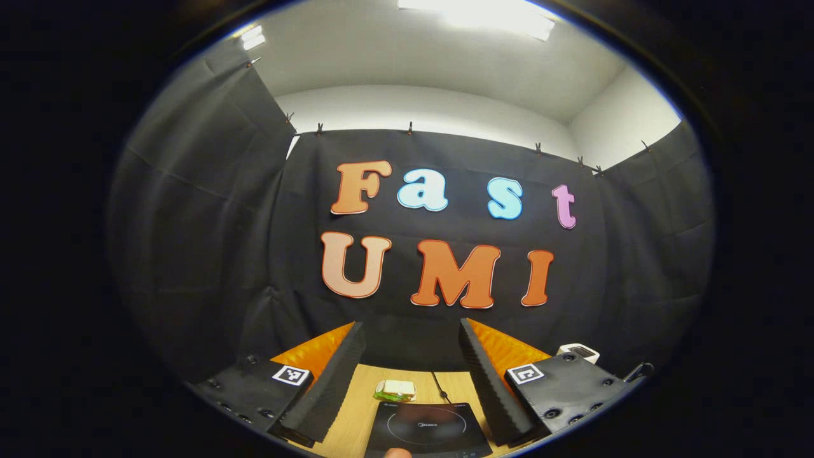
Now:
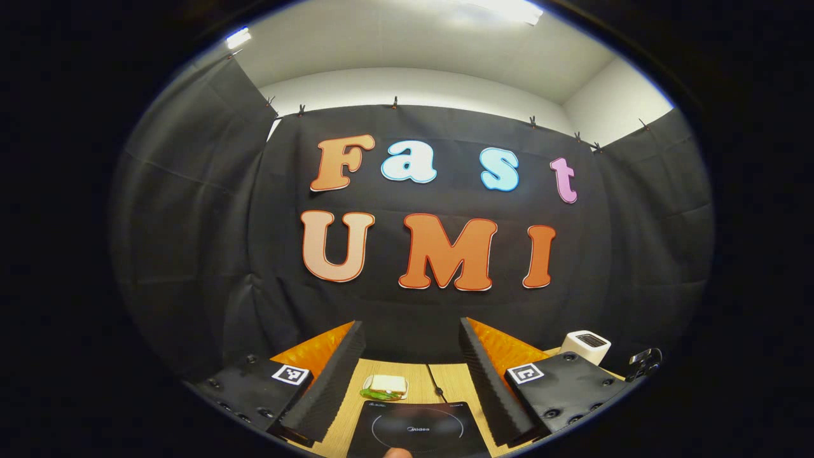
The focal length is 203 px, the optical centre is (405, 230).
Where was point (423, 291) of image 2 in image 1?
[433, 308]
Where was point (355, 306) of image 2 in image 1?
[370, 320]
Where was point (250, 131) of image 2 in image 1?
[271, 147]
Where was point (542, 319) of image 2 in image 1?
[538, 334]
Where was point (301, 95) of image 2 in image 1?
[318, 110]
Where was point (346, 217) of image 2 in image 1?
[364, 240]
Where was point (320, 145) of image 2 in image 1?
[340, 168]
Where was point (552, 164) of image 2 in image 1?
[554, 192]
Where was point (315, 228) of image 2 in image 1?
[335, 248]
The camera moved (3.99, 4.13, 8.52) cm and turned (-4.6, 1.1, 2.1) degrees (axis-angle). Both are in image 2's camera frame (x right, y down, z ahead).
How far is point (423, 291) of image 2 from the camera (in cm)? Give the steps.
Match in image 1: (433, 308)
Lens distortion: too large to triangulate
Estimated depth ~ 68.3 cm
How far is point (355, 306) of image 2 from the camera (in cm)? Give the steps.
Match in image 1: (370, 320)
Lens distortion: too large to triangulate
Estimated depth ~ 68.1 cm
